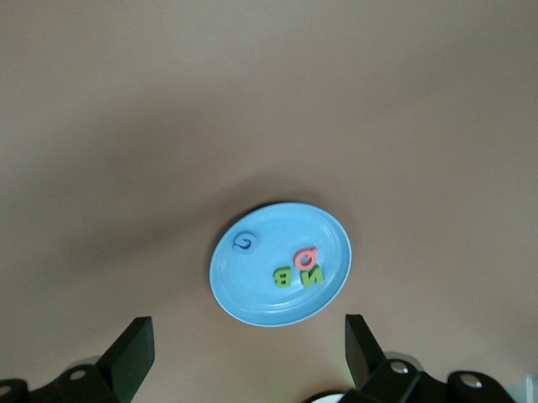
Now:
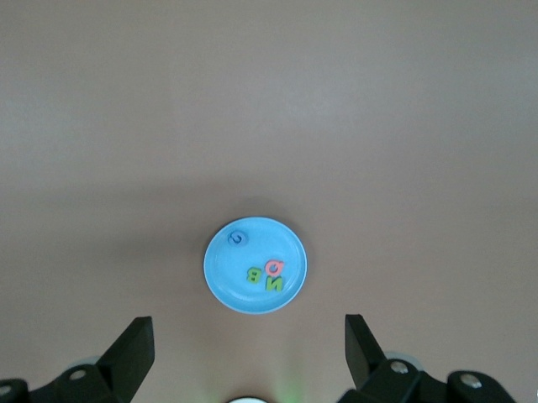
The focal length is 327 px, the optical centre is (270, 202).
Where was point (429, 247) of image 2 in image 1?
[498, 158]
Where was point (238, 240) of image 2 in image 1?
[246, 244]
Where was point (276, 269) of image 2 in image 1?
[309, 260]
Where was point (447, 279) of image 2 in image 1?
[524, 189]
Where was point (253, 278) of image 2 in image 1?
[283, 281]
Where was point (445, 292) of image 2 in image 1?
[522, 206]
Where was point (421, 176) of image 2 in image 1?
[476, 64]
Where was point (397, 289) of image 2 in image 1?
[464, 223]
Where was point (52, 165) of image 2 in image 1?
out of view
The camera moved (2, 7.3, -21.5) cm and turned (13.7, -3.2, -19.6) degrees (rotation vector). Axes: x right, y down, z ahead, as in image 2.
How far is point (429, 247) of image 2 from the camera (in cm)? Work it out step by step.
Same point in image 1: (498, 158)
Lens distortion: small
Corrected for the turn = (498, 158) rotated by (-13.7, 3.2, 19.6) degrees = (520, 323)
Parallax in x = 520 - 429 = 91 px
Pixels from centre = 520 - 270 = 250 px
Depth = (focal length * move right - pixels from centre * move ahead) / parallax = (327 * 2 - 250 * (-21.5)) / 91 = (654 - (-5375)) / 91 = 6029 / 91 = 66.3 cm
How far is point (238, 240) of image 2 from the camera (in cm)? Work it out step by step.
Same point in image 1: (246, 244)
Lens distortion: small
Corrected for the turn = (246, 244) rotated by (-13.7, 3.2, 19.6) degrees = (236, 317)
Parallax in y = 317 - 240 = 77 px
Pixels from centre = 317 - 202 = 115 px
Depth = (focal length * move down - pixels from centre * move ahead) / parallax = (327 * 7.3 - 115 * (-21.5)) / 77 = (2387.1 - (-2472.5)) / 77 = 4859.6 / 77 = 63.1 cm
